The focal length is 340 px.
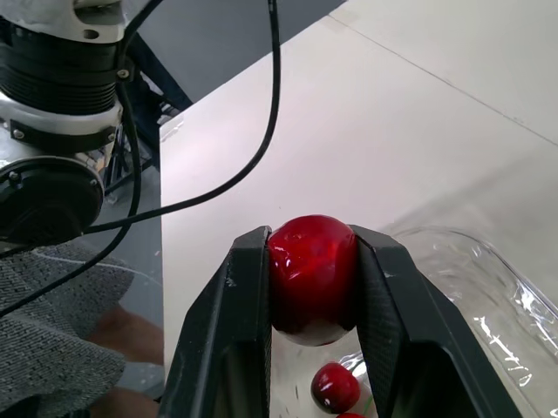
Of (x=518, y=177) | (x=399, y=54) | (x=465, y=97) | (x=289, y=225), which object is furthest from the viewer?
(x=399, y=54)

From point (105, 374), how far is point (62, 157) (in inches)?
25.51

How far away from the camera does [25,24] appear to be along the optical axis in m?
0.15

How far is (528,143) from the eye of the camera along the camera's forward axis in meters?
0.29

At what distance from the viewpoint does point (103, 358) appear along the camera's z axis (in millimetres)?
687

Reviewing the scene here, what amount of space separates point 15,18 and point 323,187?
28.5 cm

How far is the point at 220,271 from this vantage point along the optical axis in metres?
0.07

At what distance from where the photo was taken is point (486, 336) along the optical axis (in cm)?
21.5

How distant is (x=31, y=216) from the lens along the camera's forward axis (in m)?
0.20

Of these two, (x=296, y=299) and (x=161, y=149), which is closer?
(x=296, y=299)

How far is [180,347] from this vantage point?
6.1cm

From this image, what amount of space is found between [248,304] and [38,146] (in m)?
0.18

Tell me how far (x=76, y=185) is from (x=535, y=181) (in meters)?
0.33

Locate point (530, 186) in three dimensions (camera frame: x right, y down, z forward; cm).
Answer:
(19.6, -1.8, 26.4)

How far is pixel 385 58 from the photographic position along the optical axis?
47.6 cm

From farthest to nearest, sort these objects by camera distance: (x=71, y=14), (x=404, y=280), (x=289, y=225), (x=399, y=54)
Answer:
(x=399, y=54) > (x=71, y=14) > (x=289, y=225) > (x=404, y=280)

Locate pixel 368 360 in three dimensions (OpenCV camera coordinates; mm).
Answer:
(20, 33, 75)

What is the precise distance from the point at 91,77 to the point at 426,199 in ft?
0.88

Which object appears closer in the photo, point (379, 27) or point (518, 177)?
point (518, 177)

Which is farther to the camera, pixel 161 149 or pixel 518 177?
pixel 161 149

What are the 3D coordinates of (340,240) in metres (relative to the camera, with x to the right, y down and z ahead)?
(0.014, 0.007, 0.081)

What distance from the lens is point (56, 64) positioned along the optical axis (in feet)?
0.55
